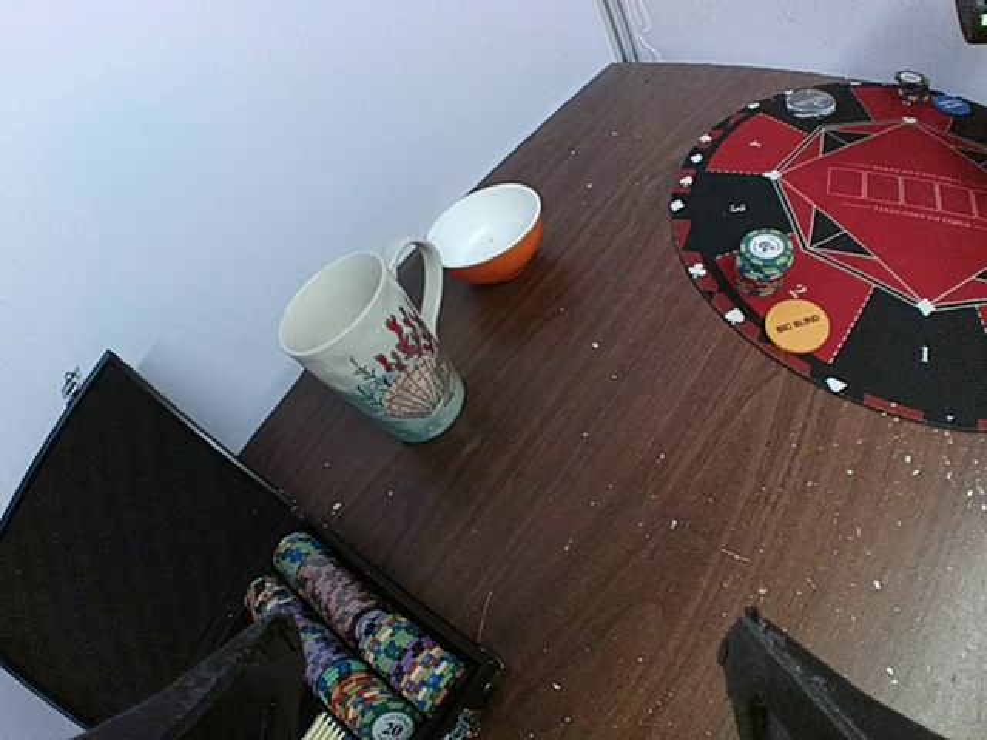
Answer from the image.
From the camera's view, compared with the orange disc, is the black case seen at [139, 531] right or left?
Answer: left
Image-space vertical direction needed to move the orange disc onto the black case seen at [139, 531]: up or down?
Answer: down
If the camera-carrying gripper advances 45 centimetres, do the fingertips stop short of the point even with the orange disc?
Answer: Nope.
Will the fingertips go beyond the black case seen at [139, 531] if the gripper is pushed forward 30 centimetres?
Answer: Yep.
